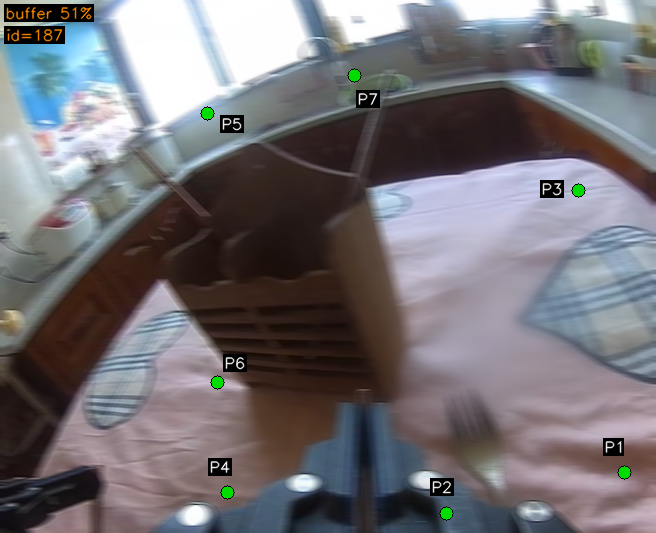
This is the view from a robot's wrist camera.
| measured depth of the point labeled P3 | 38 centimetres |
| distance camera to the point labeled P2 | 6 centimetres |
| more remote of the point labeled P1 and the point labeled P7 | The point labeled P7 |
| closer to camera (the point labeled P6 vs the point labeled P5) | The point labeled P6 |
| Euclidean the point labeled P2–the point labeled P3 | 48 centimetres |
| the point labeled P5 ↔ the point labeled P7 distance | 96 centimetres |
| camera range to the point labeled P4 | 22 centimetres |
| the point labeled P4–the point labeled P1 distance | 27 centimetres |
